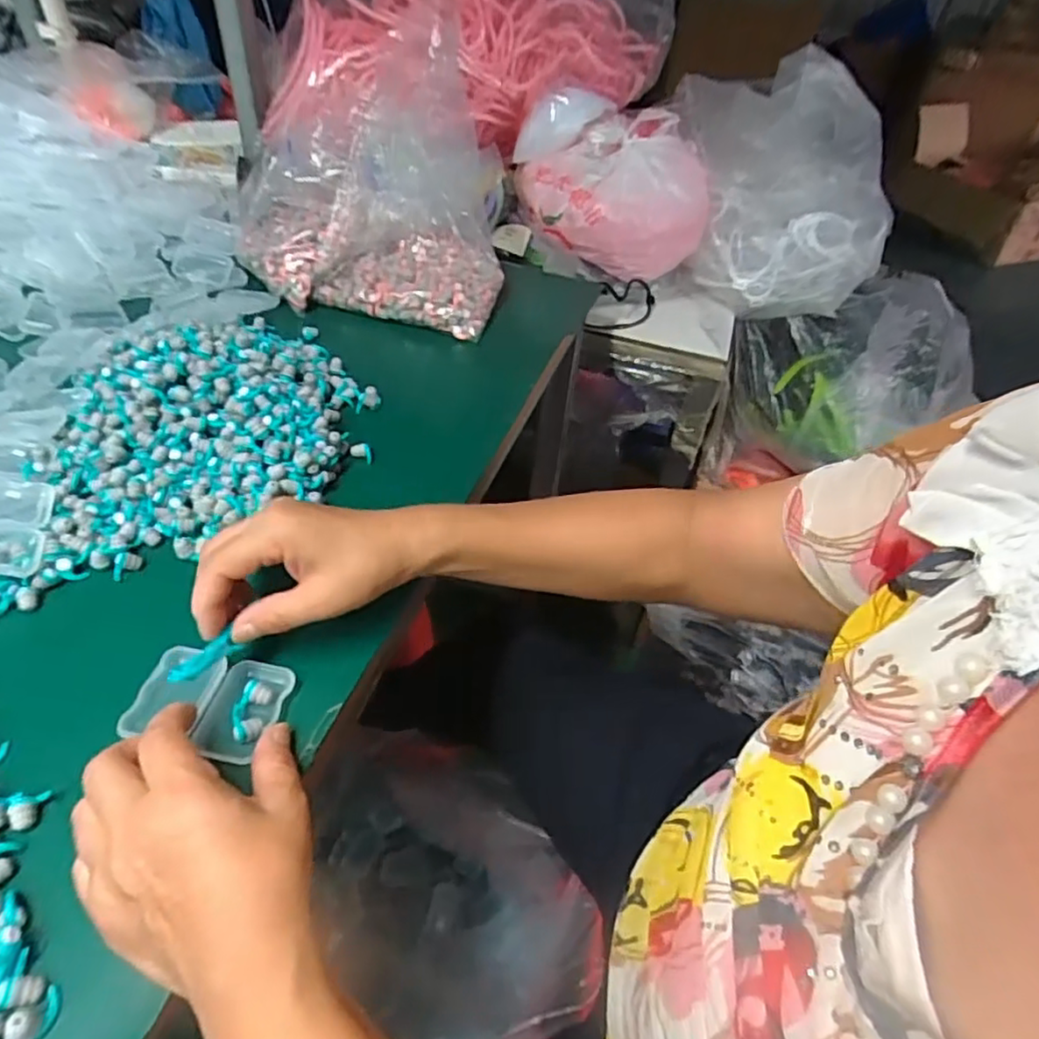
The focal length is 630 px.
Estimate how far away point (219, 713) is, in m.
0.341
